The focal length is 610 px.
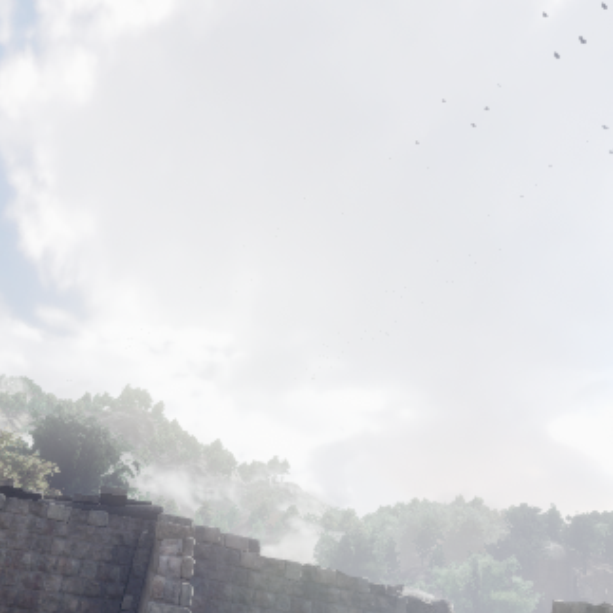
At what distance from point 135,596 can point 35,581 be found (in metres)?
2.43

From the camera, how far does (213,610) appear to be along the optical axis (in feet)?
47.1

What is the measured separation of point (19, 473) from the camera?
1037 inches

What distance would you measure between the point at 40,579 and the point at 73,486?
27.2 m

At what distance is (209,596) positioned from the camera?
1446 centimetres

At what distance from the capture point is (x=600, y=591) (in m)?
72.4

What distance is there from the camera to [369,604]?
1584 cm

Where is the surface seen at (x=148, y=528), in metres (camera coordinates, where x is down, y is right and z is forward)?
(5.78, -4.09, 14.69)

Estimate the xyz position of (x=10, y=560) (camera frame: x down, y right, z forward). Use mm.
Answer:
(6160, -7110, 13241)

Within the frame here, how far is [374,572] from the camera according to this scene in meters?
77.6

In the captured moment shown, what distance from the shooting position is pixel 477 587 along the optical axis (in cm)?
6598

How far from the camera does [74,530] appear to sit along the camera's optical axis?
14.0 metres

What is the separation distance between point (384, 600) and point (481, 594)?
192ft

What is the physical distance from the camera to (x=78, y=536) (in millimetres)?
14007

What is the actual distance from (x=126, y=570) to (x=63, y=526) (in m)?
1.90

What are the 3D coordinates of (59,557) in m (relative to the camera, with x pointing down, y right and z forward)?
(6.19, -6.05, 13.65)
